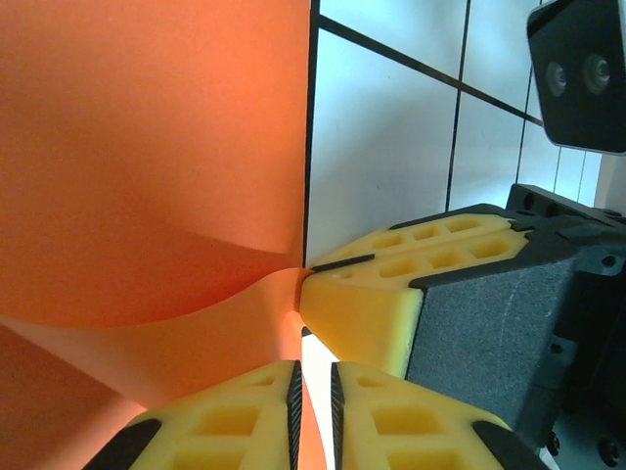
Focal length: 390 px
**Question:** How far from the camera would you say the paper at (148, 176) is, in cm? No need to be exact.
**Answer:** 9 centimeters

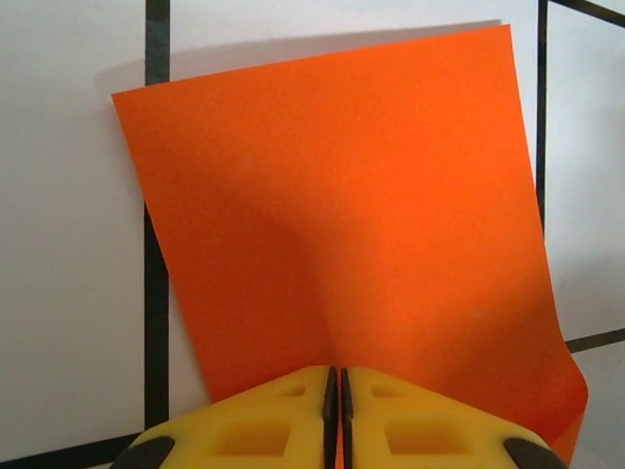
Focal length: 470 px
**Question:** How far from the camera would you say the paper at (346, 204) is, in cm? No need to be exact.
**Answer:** 10 centimeters

